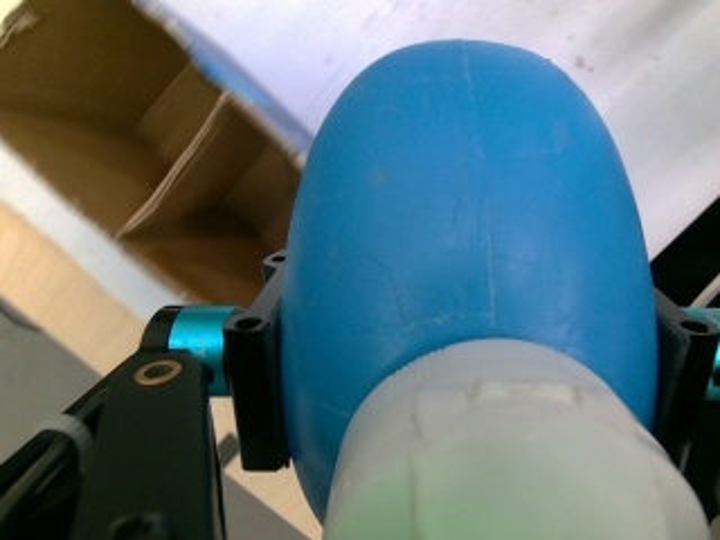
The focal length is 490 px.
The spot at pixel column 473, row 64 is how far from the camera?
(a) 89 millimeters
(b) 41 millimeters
(a) 89 millimeters
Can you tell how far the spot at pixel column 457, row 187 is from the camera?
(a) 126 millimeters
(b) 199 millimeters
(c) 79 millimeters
(c) 79 millimeters
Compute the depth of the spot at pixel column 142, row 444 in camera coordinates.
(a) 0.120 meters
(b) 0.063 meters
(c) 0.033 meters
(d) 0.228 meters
(b) 0.063 meters
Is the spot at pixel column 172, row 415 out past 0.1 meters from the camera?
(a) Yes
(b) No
(b) No
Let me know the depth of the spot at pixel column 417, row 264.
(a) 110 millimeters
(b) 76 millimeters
(b) 76 millimeters
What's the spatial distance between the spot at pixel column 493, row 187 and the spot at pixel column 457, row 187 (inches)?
0.2 inches
